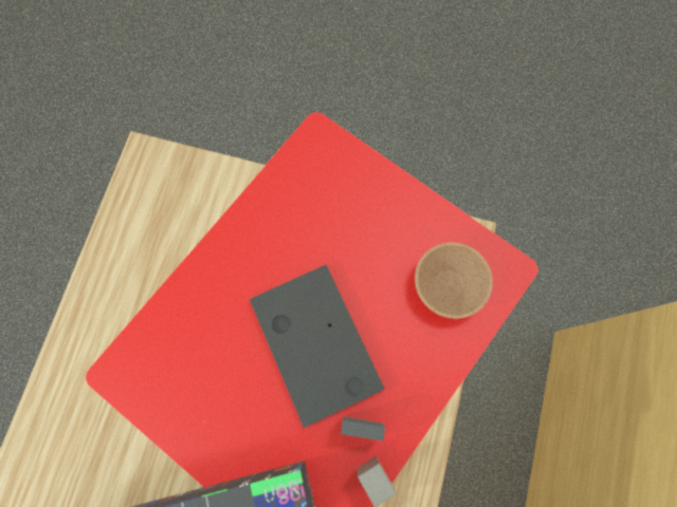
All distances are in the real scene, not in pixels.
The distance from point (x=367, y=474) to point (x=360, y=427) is 4.7 cm.
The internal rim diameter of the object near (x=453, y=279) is 8.4 cm.
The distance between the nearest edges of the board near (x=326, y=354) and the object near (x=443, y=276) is 8.4 cm.
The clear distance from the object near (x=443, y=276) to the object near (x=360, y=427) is 13.8 cm.
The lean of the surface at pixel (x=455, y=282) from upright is 90°.
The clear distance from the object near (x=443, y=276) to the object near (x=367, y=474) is 17.4 cm.
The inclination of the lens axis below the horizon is 76°.
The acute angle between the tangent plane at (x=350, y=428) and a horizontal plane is 0°.
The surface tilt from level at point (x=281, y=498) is 0°.
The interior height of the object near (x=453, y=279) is 3.1 cm.
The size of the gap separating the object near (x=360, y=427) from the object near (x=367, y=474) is 2.2 cm.
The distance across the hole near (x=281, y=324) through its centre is 2.3 cm.
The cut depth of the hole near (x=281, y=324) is 0.5 cm.
